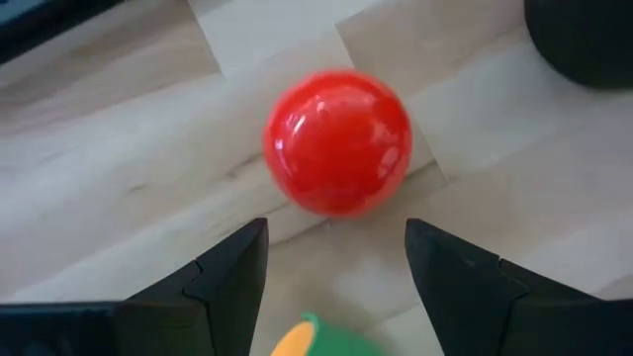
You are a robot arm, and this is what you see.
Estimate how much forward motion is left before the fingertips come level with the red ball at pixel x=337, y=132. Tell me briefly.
0.9 cm ahead.

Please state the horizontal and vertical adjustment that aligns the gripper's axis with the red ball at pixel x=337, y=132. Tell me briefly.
Just 0.3 cm to the left and 3.2 cm up.

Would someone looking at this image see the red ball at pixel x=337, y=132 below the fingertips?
No.

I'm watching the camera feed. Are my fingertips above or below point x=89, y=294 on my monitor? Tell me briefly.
The fingertips appear above point x=89, y=294 in the photo.

